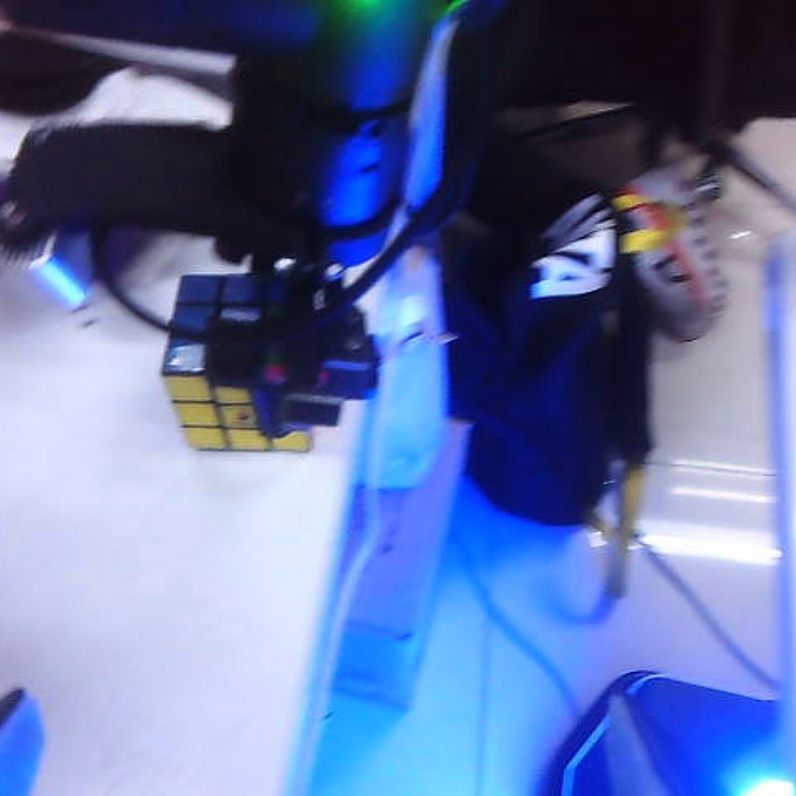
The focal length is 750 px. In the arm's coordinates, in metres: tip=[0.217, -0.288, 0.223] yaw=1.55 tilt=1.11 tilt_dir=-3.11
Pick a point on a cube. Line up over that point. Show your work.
Cube: pixel (194, 390)
Spot straight below the gripper: below the image
Offset right in the image ≈ -0.088 m
Offset up in the image ≈ 0.155 m
Image right, in the arm's axes = (cos(yaw), sin(yaw)) = (cos(1.55), sin(1.55)) = (0.021, 1.000)
Image up, in the arm's axes = (-sin(yaw), cos(yaw)) = (-1.000, 0.021)
Move = offset right × image right + offset up × image up = -0.088 × (0.021, 1.000) + 0.155 × (-1.000, 0.021) = (-0.157, -0.085) m
Goal = tip + move = (0.217, -0.288) + (-0.157, -0.085) = (0.060, -0.373) m
Length of the move = √((-0.157)² + (-0.085)²) = 0.179 m
Lined up before the move (within 0.02 m)? 0.179 ≥ 0.02, so no
